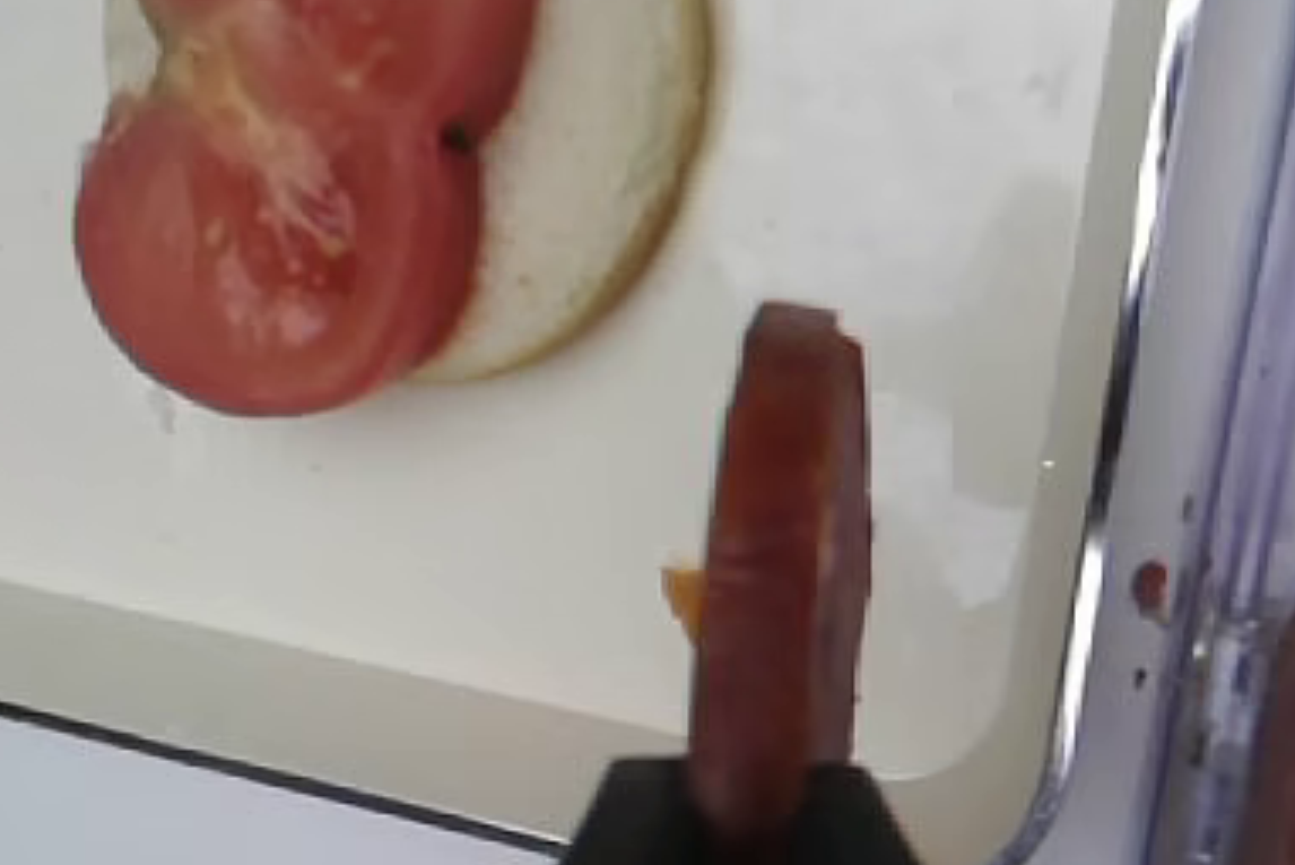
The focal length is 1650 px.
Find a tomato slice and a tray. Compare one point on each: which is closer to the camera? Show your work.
Tomato slice: at (279, 276), depth ≈ 22.0 cm
Tray: at (391, 598), depth ≈ 25.4 cm
Comparison: 22.0 < 25.4
Answer: tomato slice
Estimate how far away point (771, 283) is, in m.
0.226
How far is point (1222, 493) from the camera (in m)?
0.216
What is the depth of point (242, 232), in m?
0.221
